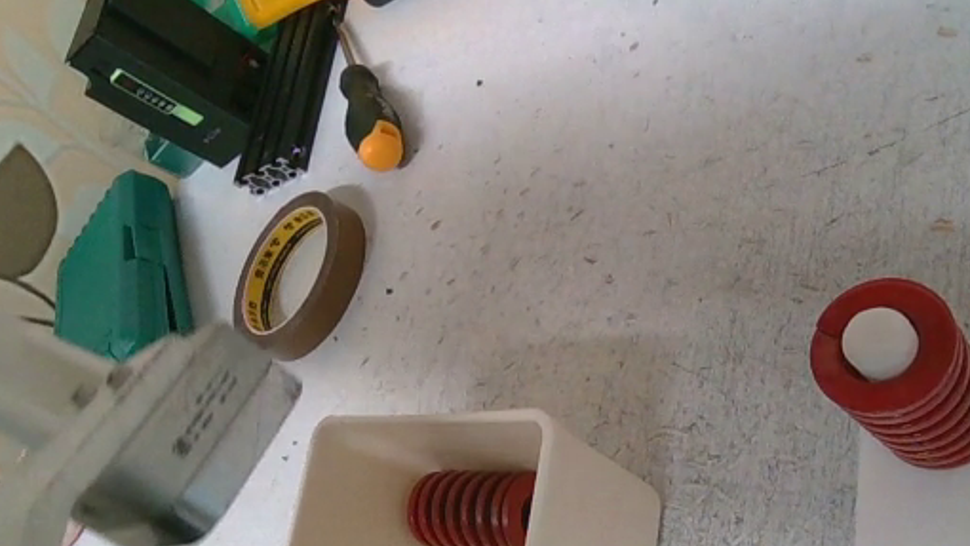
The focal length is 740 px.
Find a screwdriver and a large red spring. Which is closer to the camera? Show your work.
Screwdriver: pixel (373, 124), depth: about 39.8 cm
Large red spring: pixel (913, 385), depth: about 14.8 cm
Depths: 14.8 < 39.8
Closer to the camera: large red spring
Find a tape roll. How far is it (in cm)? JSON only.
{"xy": [288, 337], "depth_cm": 40.1}
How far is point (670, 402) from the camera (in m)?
0.257
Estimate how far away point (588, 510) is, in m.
0.199
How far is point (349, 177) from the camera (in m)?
0.448
